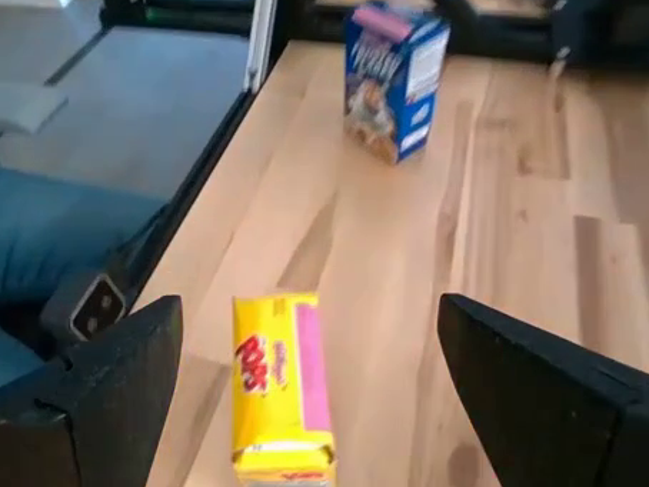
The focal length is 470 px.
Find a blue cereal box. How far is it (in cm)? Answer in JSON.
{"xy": [398, 34], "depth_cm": 34.9}
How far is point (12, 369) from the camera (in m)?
0.526
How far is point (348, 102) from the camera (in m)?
0.445
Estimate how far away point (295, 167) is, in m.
0.450
